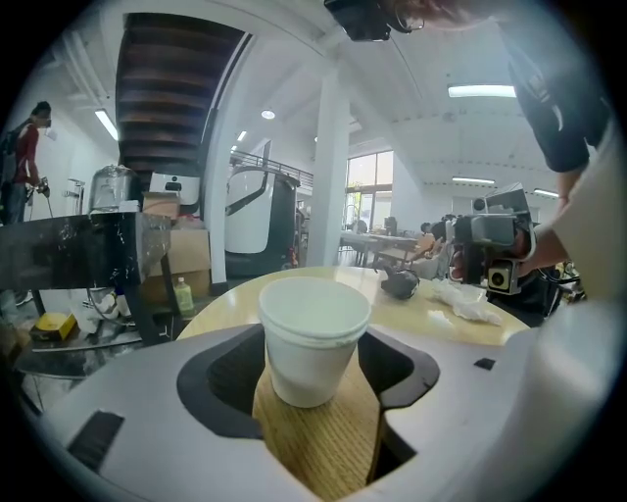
* **the spot at pixel x=423, y=292 depth (m):** 0.30
* **depth at the spot at pixel x=256, y=188 (m):** 1.21
* **the spot at pixel x=423, y=292 to the spot at pixel x=385, y=164 straight line (m):** 6.76
* **the spot at pixel x=385, y=164 camera range (m):** 5.29
